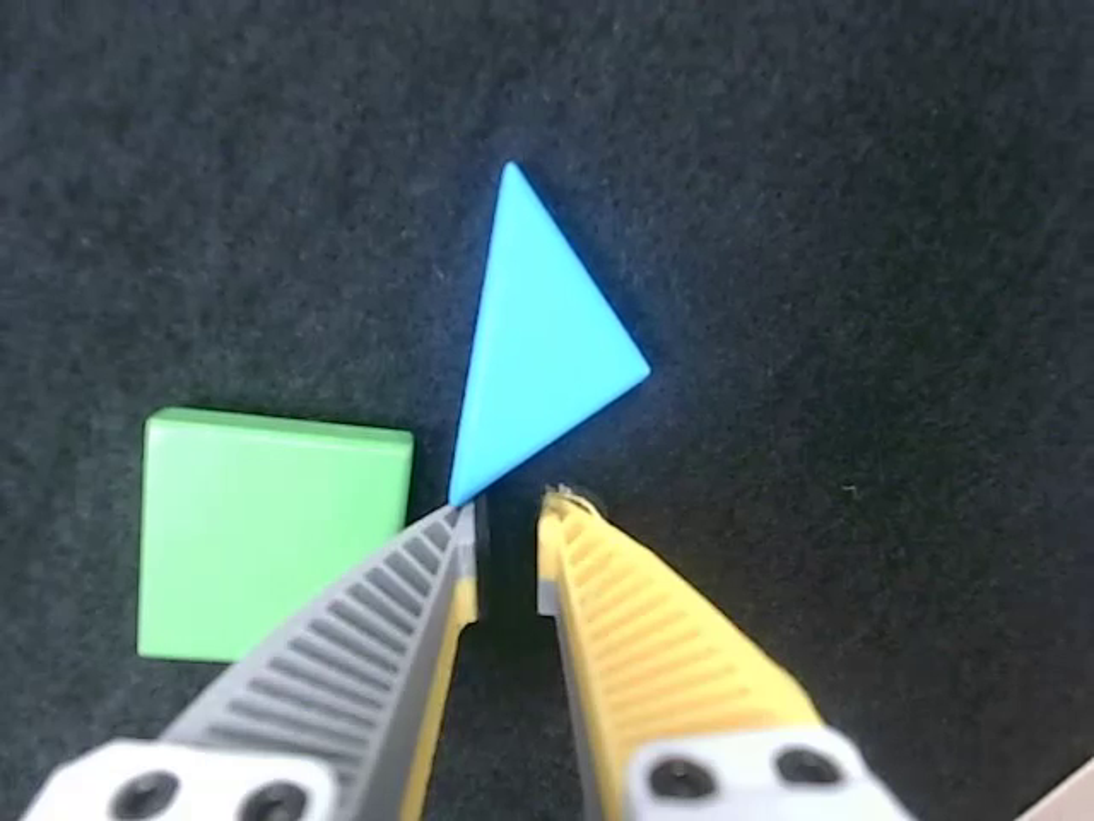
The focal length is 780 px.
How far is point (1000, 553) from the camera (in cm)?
13.0
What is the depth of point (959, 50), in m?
0.110
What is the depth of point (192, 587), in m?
0.110
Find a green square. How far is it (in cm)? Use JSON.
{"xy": [264, 537], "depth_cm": 10.9}
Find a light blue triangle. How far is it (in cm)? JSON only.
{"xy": [544, 349], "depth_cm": 10.6}
